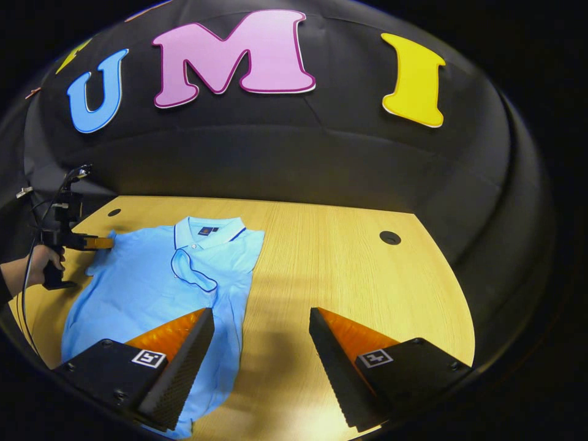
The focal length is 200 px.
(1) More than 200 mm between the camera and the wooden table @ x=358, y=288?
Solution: yes
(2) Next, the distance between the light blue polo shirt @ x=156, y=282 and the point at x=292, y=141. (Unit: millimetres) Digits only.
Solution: 416
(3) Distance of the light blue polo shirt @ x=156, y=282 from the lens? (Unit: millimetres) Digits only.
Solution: 254
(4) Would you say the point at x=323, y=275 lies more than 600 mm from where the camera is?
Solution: no
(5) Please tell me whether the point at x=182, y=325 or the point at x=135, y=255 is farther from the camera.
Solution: point at x=135, y=255
